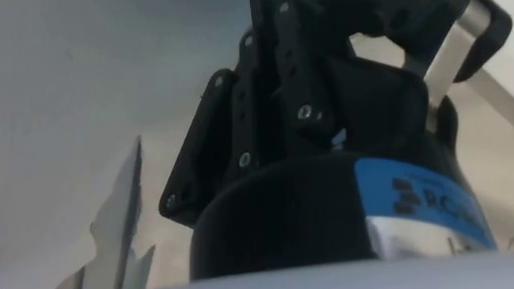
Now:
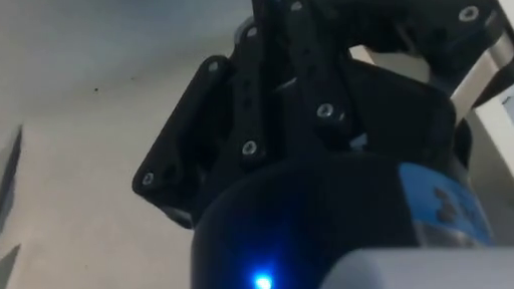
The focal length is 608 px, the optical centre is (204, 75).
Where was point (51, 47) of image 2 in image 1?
[153, 61]
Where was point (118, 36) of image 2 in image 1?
[214, 42]
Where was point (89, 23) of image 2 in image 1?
[184, 34]
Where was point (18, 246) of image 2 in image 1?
[154, 246]
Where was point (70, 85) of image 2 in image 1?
[176, 94]
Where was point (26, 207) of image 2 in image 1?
[154, 210]
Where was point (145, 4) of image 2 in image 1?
[234, 8]
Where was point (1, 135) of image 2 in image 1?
[122, 147]
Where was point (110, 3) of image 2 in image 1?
[201, 12]
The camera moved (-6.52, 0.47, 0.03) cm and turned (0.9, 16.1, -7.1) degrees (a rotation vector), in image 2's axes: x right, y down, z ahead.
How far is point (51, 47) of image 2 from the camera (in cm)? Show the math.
Match in image 1: (153, 61)
Lens distortion: small
Corrected for the turn = (153, 61) rotated by (-0.9, -16.1, 7.1) degrees = (-26, 52)
Disparity in x = -26 - 51 = -77 px
Pixels from centre = -26 - 204 = -230 px
Depth = (focal length * move right - pixels from centre * move ahead) / disparity = (608 * (-6.52) - (-230) * 0.03) / (-77) = (-3964.16 - (-6.9)) / (-77) = -3957.26 / (-77) = 51.4 cm
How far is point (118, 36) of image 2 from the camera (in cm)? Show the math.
Match in image 1: (214, 42)
Lens distortion: small
Corrected for the turn = (214, 42) rotated by (-0.9, -16.1, 7.1) degrees = (43, 41)
Disparity in x = 43 - 118 = -75 px
Pixels from centre = 43 - 204 = -161 px
Depth = (focal length * move right - pixels from centre * move ahead) / disparity = (608 * (-6.52) - (-161) * 0.03) / (-75) = (-3964.16 - (-4.83)) / (-75) = -3959.33 / (-75) = 52.8 cm
